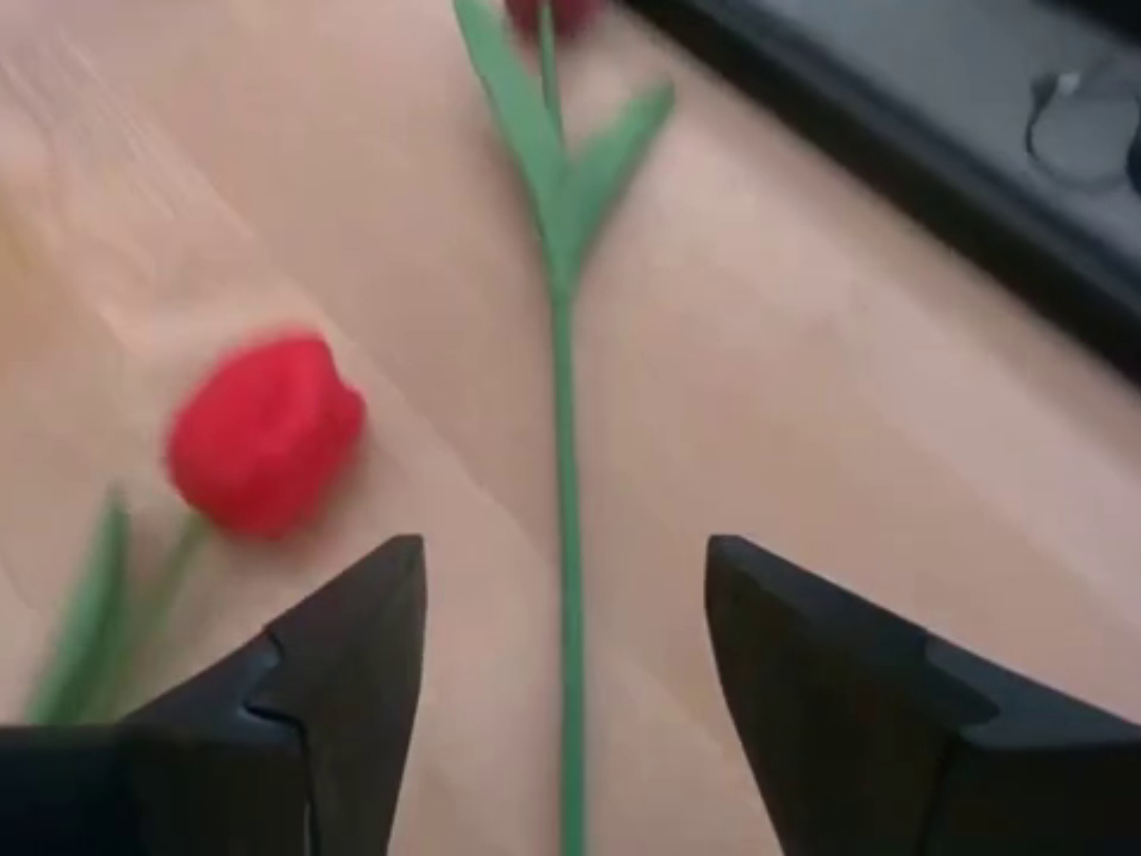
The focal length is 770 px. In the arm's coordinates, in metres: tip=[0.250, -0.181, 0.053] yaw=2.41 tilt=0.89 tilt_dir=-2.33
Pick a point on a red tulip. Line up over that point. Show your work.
Red tulip: pixel (265, 436)
Going straight down, the gripper lands at: (537, 666)
Gap right in the image ~ -0.055 m
Gap up in the image ~ 0.036 m
Image right, in the arm's axes = (cos(yaw), sin(yaw)) = (cos(2.41), sin(2.41)) = (-0.744, 0.668)
Image up, in the arm's axes = (-sin(yaw), cos(yaw)) = (-0.668, -0.744)
Move = gap right * image right + gap up * image up = -0.055 * (-0.744, 0.668) + 0.036 * (-0.668, -0.744) = (0.017, -0.064) m
Goal = tip + move = (0.250, -0.181) + (0.017, -0.064) = (0.267, -0.245) m
Length of the move = sqrt(0.017**2 + (-0.064)**2) = 0.066 m
Already lined up (within 0.02 m)? 0.066 >= 0.02, so no
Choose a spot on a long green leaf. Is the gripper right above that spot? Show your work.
Long green leaf: pixel (70, 685)
Going straight down, the gripper lands at: (537, 666)
Gap right in the image ~ -0.088 m
Gap up in the image ~ -0.009 m
Image right, in the arm's axes = (cos(yaw), sin(yaw)) = (cos(2.41), sin(2.41)) = (-0.744, 0.668)
Image up, in the arm's axes = (-sin(yaw), cos(yaw)) = (-0.668, -0.744)
Move = gap right * image right + gap up * image up = -0.088 * (-0.744, 0.668) + (-0.009) * (-0.668, -0.744) = (0.071, -0.052) m
Goal = tip + move = (0.250, -0.181) + (0.071, -0.052) = (0.321, -0.233) m
Length of the move = sqrt(0.071**2 + (-0.052)**2) = 0.088 m
Lined up (within 0.02 m)? 0.088 >= 0.02, so no
